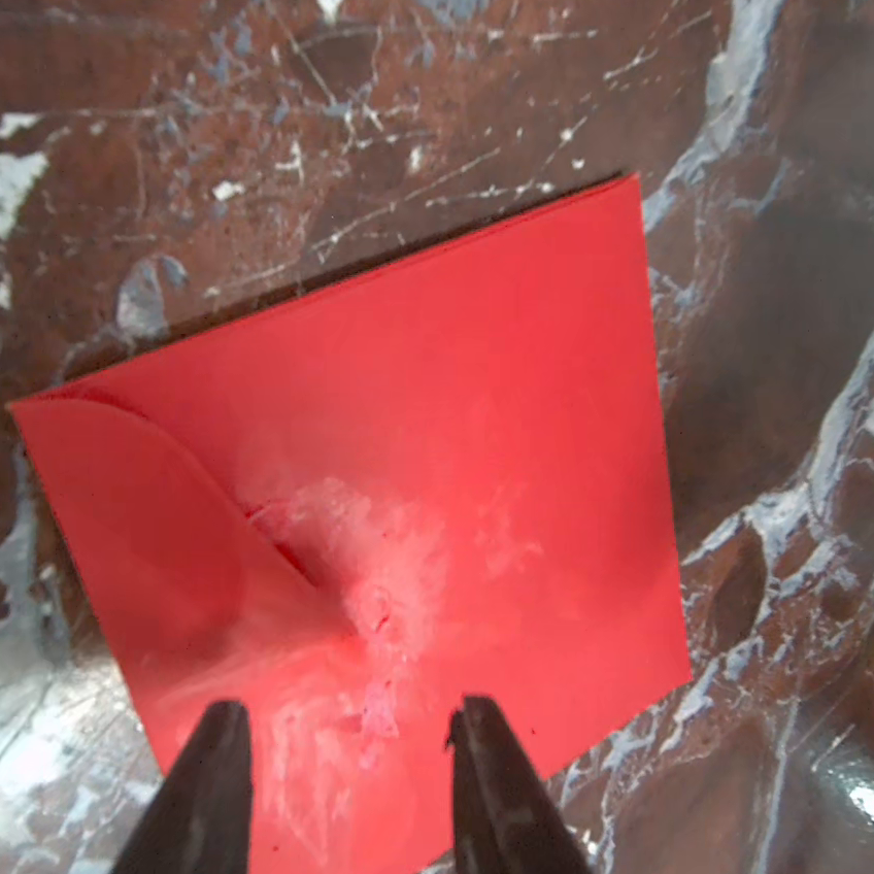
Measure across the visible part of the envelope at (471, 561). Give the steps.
Real size: about 11.0 cm
Endpoints: (130, 692), (667, 487)
Size in pixels = sqrt((667 - 130)^2 + (692 - 487)^2) = 575 px
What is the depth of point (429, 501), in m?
0.121
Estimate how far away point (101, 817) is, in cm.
11.1
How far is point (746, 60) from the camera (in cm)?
13.5
